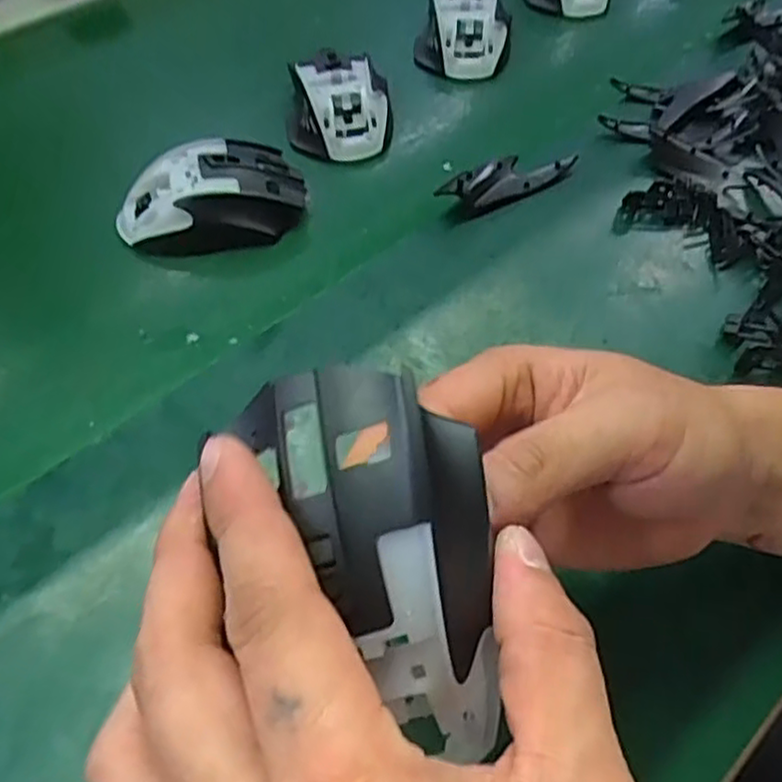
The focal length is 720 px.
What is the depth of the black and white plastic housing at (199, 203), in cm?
44.4
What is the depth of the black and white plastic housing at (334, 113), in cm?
49.9
